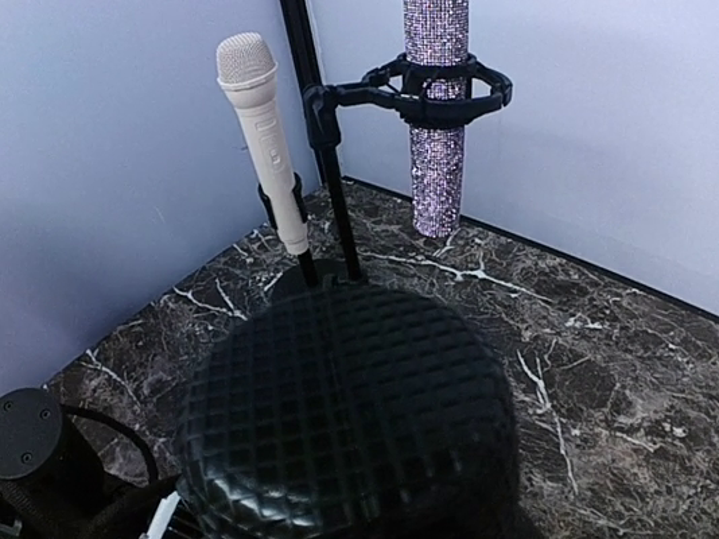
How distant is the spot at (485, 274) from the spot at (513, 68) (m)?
About 0.258 meters.
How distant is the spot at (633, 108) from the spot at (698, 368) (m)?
About 0.290 meters.
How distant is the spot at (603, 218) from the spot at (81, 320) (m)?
About 0.741 meters.
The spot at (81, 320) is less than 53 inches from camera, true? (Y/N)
Y.
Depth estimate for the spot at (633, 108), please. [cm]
About 41.5 centimeters.
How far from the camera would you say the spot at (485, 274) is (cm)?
About 56.8 centimeters.
